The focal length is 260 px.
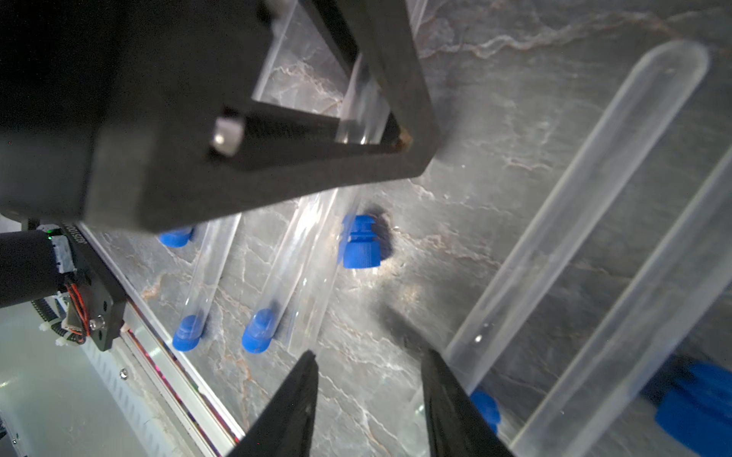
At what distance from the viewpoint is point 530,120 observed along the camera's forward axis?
0.282 feet

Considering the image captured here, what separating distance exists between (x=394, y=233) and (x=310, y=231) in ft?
0.147

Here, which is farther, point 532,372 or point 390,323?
point 390,323

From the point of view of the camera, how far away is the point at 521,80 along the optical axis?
0.281ft

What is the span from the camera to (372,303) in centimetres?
11.9

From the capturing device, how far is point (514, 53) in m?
0.086

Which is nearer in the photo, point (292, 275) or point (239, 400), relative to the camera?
point (292, 275)

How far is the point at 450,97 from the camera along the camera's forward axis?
95mm

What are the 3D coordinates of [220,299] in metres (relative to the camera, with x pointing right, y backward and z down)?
(-0.096, -0.168, 0.047)

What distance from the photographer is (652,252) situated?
0.077 meters

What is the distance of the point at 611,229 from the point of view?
0.263ft

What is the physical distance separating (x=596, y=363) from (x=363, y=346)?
8.8 centimetres

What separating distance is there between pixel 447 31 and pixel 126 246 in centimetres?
27.6

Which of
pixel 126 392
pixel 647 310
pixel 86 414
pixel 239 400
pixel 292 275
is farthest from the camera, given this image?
pixel 86 414

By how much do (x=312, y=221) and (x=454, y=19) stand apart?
96mm

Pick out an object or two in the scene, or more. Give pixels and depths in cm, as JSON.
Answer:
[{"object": "table", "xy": [515, 158], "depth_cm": 8.9}]

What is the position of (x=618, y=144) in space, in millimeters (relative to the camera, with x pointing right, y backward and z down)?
(76, -77, -22)

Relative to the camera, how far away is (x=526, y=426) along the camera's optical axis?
0.318 feet
